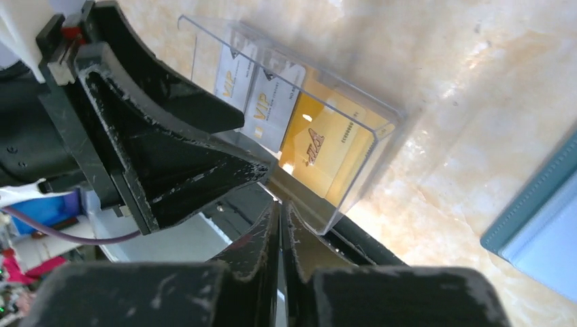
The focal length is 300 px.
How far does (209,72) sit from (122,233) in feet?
1.669

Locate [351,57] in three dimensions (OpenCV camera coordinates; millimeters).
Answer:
(49, -85, 230)

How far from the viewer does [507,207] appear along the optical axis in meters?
0.196

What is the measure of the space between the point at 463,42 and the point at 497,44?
0.060 feet

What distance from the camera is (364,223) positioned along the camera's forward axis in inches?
10.65

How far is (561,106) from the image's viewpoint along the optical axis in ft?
0.543

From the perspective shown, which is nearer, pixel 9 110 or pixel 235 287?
pixel 235 287

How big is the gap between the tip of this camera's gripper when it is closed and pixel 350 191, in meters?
0.104

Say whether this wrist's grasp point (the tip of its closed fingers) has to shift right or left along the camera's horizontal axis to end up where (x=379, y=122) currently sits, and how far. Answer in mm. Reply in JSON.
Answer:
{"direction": "right", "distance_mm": 67}

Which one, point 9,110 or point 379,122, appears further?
point 379,122

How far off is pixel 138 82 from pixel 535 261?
0.924ft

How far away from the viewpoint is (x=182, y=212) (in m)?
0.176

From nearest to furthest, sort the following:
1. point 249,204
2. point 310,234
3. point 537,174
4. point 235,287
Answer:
point 235,287, point 310,234, point 537,174, point 249,204

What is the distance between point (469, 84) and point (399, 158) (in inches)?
2.78

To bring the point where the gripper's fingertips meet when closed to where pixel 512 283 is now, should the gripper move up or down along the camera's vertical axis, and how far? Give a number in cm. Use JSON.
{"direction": "down", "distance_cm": 6.4}

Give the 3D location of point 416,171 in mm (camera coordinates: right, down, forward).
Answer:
(99, 4, 227)

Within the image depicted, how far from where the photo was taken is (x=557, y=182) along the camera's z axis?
0.171 meters

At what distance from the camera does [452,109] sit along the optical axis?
0.653ft

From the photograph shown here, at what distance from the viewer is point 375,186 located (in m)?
0.252

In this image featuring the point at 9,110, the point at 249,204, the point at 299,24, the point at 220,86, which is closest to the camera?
the point at 9,110

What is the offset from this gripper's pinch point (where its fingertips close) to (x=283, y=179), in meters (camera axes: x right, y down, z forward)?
(-0.002, -0.006, 0.167)

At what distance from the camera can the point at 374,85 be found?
226mm

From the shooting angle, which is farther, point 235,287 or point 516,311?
point 516,311

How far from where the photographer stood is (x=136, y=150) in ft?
0.476

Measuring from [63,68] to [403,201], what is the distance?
233 millimetres

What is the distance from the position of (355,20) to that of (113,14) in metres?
0.162

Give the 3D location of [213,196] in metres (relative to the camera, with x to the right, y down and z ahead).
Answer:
(-0.047, 0.019, 0.185)
